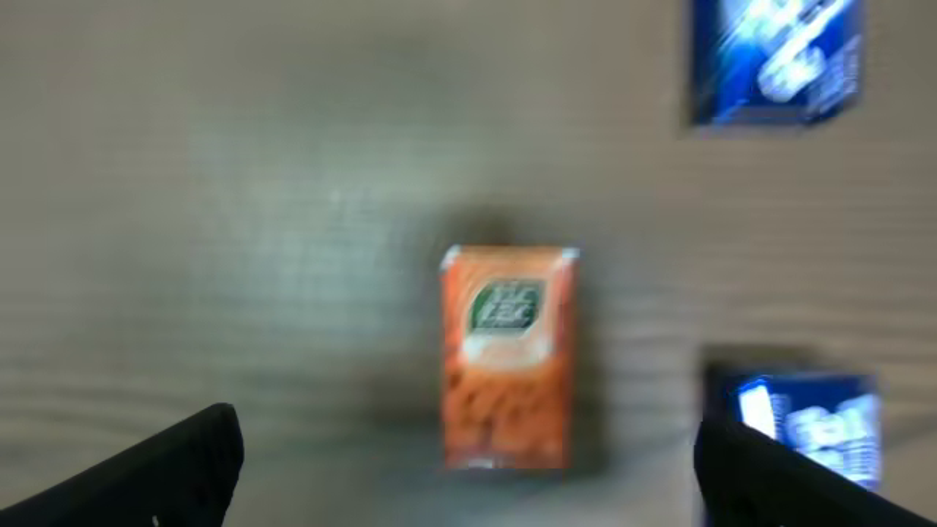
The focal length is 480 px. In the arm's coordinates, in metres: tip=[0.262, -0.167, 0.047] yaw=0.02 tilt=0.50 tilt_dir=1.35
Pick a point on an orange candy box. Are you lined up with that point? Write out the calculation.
Orange candy box: pixel (508, 356)
Spot straight below the gripper: (452, 403)
Error right in the image ≈ 0.014 m
Error up in the image ≈ 0.013 m
Image right, in the arm's axes = (cos(yaw), sin(yaw)) = (cos(0.02), sin(0.02)) = (1.000, 0.020)
Image up, in the arm's axes = (-sin(yaw), cos(yaw)) = (-0.020, 1.000)
Move = error right × image right + error up × image up = 0.014 × (1.000, 0.020) + 0.013 × (-0.020, 1.000) = (0.014, 0.013) m
New position = tip + move = (0.262, -0.167) + (0.014, 0.013) = (0.276, -0.154) m
Distance to move = √(0.014² + 0.013²) = 0.019 m
Lined up (within 0.02 m)? 0.019 < 0.02, so yes
